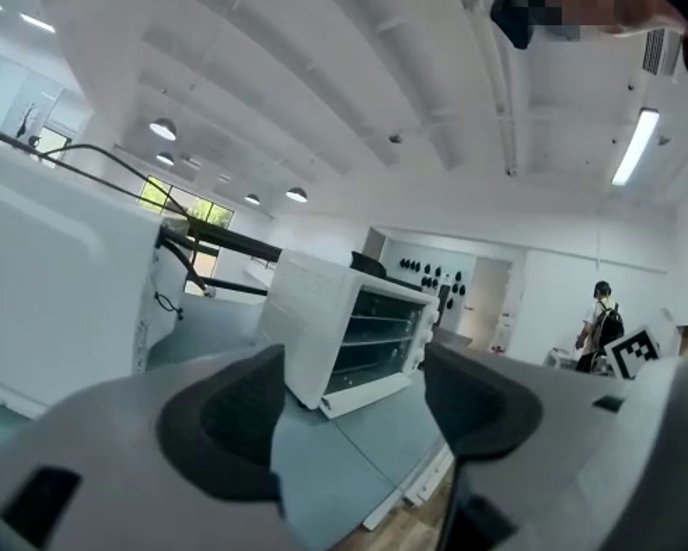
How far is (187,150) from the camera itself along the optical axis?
15.055ft

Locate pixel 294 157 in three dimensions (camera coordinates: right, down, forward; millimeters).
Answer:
(-1348, -3113, 5021)

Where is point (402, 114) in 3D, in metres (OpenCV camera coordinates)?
(0.955, -2.613, 2.758)

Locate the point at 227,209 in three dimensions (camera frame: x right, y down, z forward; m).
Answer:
(-3.942, -2.122, 6.388)

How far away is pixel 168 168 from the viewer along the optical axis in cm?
460.6

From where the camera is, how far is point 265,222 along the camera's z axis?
7467 millimetres

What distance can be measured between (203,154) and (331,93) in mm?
4442

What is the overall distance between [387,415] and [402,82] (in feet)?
10.763

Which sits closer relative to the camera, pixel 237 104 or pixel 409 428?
pixel 409 428

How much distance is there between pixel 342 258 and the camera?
518.0cm

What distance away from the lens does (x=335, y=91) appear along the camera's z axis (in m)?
2.711

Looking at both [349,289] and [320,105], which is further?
[320,105]

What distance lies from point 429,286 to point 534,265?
116.24 inches

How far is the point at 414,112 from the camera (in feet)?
8.101

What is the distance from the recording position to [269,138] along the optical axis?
4.343 m

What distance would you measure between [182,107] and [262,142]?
2.151m

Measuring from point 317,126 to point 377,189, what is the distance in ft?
6.522

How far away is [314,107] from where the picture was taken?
3168 mm

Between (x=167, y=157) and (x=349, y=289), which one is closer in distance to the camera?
(x=349, y=289)

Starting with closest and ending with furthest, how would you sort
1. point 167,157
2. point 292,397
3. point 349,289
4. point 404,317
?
point 349,289 < point 292,397 < point 404,317 < point 167,157

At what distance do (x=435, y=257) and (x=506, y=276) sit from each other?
6.238ft

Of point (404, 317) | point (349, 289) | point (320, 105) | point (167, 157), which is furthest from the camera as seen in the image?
point (167, 157)

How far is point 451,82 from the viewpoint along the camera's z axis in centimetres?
179.5
